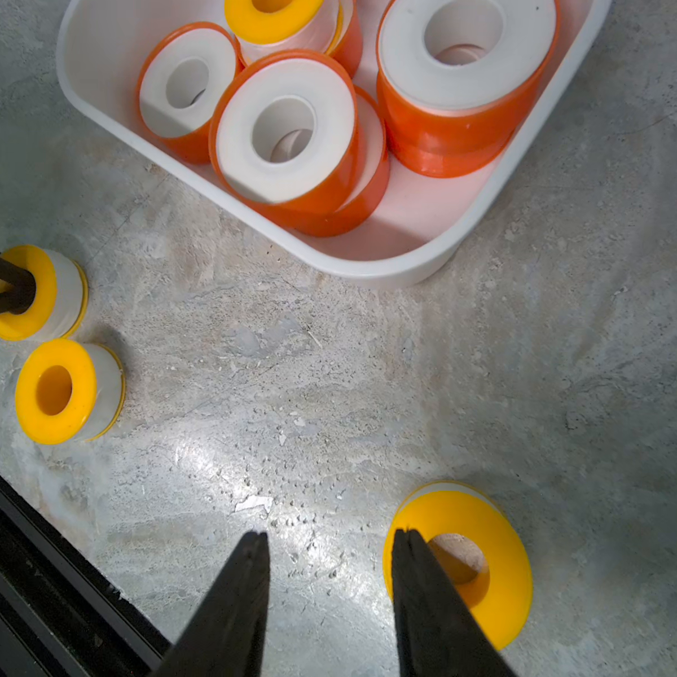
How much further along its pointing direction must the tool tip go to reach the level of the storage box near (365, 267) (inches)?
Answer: 2.8 in
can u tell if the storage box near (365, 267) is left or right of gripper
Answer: right
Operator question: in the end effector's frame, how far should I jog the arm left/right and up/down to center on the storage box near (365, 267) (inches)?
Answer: 0.6 in to the right, 1.8 in up
